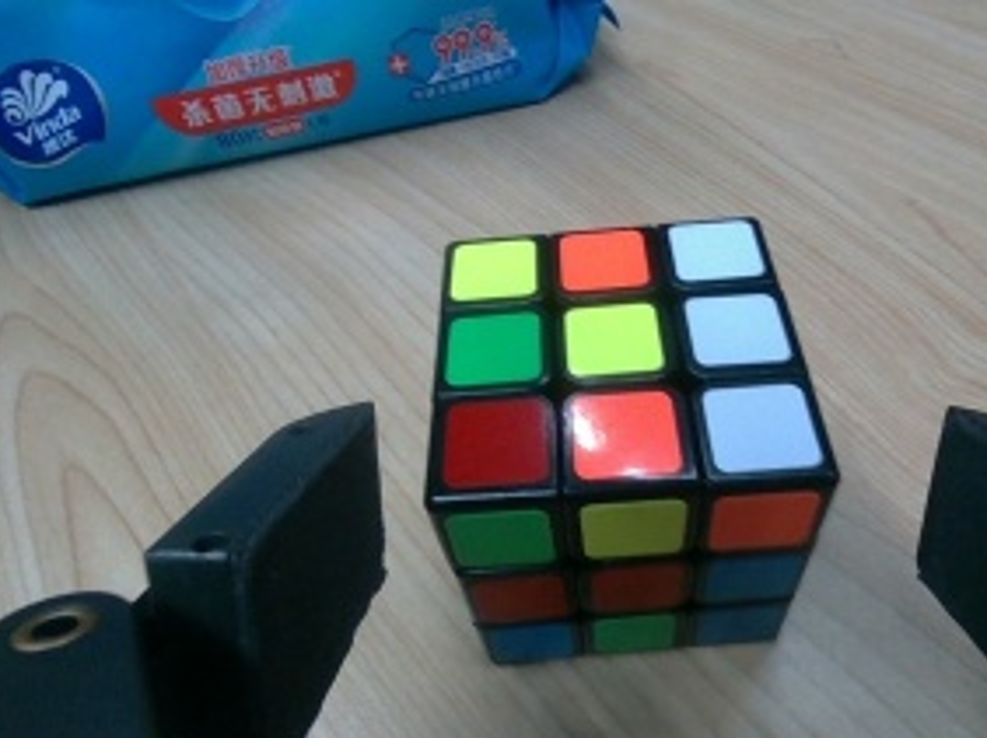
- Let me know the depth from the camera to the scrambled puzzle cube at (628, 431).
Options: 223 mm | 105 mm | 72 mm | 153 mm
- 105 mm
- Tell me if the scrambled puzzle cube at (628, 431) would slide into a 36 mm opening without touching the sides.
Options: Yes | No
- No
